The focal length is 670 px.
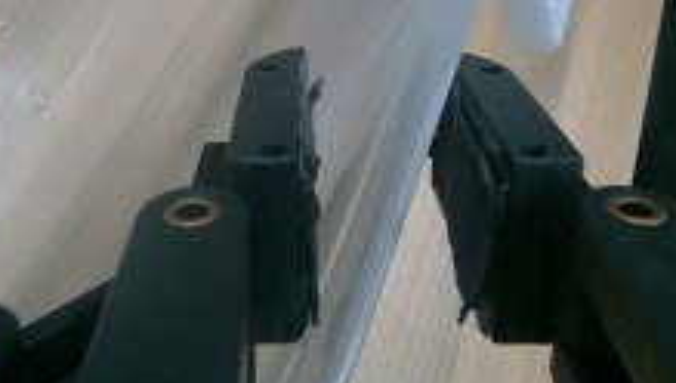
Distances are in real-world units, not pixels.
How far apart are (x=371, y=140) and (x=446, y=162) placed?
0.014m

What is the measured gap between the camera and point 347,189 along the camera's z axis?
90mm

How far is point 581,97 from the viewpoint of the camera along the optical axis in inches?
8.75

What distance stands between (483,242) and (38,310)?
0.116 metres

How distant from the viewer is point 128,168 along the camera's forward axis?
0.569ft

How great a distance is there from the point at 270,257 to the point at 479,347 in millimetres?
120

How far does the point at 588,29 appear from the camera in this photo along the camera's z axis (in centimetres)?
23.3

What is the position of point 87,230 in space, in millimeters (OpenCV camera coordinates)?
(-62, 9, 166)

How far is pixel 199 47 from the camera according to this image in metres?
0.189

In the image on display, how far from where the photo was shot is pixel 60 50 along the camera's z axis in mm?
178

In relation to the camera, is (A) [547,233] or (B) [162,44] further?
(B) [162,44]

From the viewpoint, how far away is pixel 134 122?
178mm

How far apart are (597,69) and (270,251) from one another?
18.2cm

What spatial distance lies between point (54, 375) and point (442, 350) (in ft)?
0.429

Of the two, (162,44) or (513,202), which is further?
(162,44)

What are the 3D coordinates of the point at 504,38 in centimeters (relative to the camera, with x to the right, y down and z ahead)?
(5.5, -5.1, 22.1)

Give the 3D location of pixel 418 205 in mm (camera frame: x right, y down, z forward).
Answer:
(23, 4, 196)

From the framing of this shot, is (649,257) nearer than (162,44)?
Yes

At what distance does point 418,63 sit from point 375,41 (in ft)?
0.035

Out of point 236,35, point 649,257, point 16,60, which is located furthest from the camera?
point 236,35

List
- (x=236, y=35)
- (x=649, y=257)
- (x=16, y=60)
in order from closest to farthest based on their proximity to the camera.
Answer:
(x=649, y=257) → (x=16, y=60) → (x=236, y=35)

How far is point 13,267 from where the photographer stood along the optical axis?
0.159m

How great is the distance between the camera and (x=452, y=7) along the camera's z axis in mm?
86
